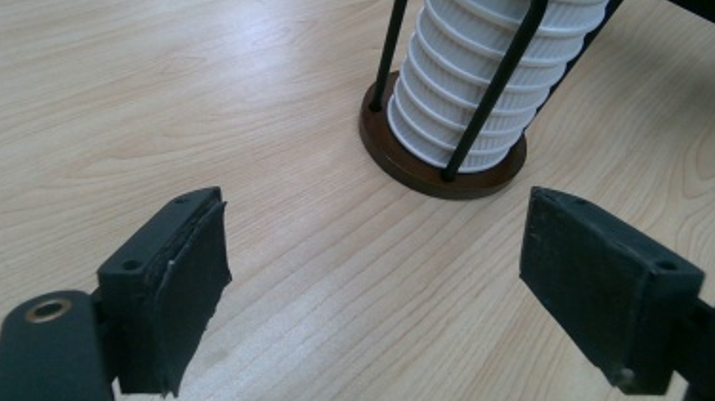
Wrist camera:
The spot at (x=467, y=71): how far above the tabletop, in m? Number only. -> 0.075
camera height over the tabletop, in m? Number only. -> 0.183
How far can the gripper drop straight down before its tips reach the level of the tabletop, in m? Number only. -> 0.091
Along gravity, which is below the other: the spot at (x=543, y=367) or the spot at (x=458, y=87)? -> spot at (x=543, y=367)
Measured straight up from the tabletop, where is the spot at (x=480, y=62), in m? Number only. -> 0.082
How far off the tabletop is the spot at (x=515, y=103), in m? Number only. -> 0.064
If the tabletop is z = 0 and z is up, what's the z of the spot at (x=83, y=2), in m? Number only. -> 0.000
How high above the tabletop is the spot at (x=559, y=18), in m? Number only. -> 0.108
